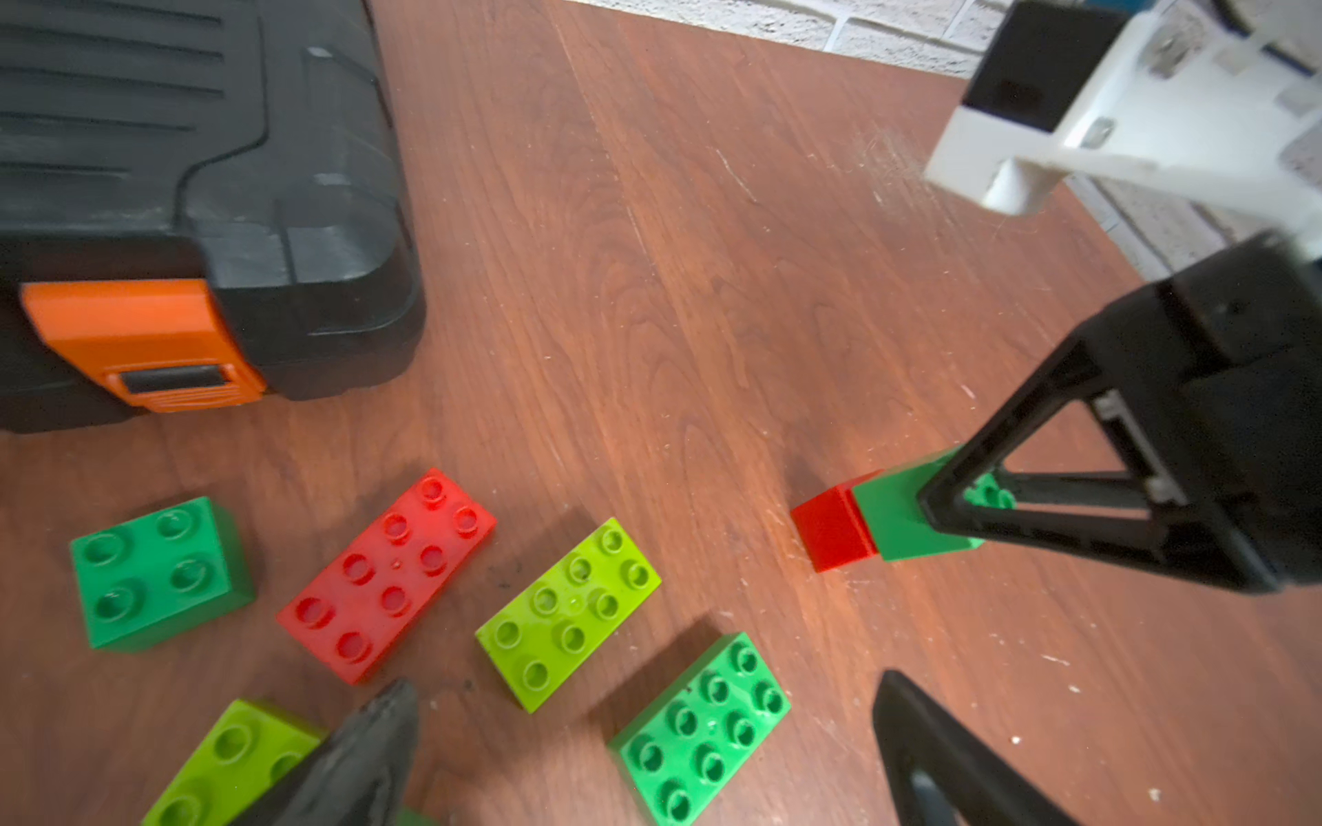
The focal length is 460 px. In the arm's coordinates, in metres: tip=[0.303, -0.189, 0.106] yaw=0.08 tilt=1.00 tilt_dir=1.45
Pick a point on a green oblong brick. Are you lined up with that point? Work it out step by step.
Green oblong brick: at (706, 730)
Going straight down, the gripper lands at: (575, 691)
Offset right in the image ~ 0.046 m
Offset up in the image ~ -0.012 m
Image right, in the arm's axes = (cos(yaw), sin(yaw)) = (cos(0.08), sin(0.08)) = (0.997, 0.080)
Image up, in the arm's axes = (-sin(yaw), cos(yaw)) = (-0.080, 0.997)
Move = offset right * image right + offset up * image up = 0.046 * (0.997, 0.080) + (-0.012) * (-0.080, 0.997) = (0.047, -0.008) m
Goal = tip + move = (0.303, -0.189) + (0.047, -0.008) = (0.350, -0.197) m
Length of the move = sqrt(0.047**2 + (-0.008)**2) = 0.048 m
Lined up (within 0.02 m)? 0.048 >= 0.02, so no
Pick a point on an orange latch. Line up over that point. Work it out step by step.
Orange latch: at (137, 345)
Going straight down, the gripper lands at: (575, 691)
Offset right in the image ~ -0.140 m
Offset up in the image ~ 0.081 m
Image right, in the arm's axes = (cos(yaw), sin(yaw)) = (cos(0.08), sin(0.08)) = (0.997, 0.080)
Image up, in the arm's axes = (-sin(yaw), cos(yaw)) = (-0.080, 0.997)
Move = offset right * image right + offset up * image up = -0.140 * (0.997, 0.080) + 0.081 * (-0.080, 0.997) = (-0.146, 0.070) m
Goal = tip + move = (0.303, -0.189) + (-0.146, 0.070) = (0.157, -0.119) m
Length of the move = sqrt((-0.146)**2 + 0.070**2) = 0.162 m
Lined up already (within 0.02 m)? 0.162 >= 0.02, so no
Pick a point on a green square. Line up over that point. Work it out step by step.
Green square: at (161, 570)
Going straight down, the gripper lands at: (575, 691)
Offset right in the image ~ -0.132 m
Offset up in the image ~ 0.031 m
Image right, in the arm's axes = (cos(yaw), sin(yaw)) = (cos(0.08), sin(0.08)) = (0.997, 0.080)
Image up, in the arm's axes = (-sin(yaw), cos(yaw)) = (-0.080, 0.997)
Move = offset right * image right + offset up * image up = -0.132 * (0.997, 0.080) + 0.031 * (-0.080, 0.997) = (-0.134, 0.020) m
Goal = tip + move = (0.303, -0.189) + (-0.134, 0.020) = (0.169, -0.169) m
Length of the move = sqrt((-0.134)**2 + 0.020**2) = 0.135 m
Lined up already (within 0.02 m)? 0.135 >= 0.02, so no
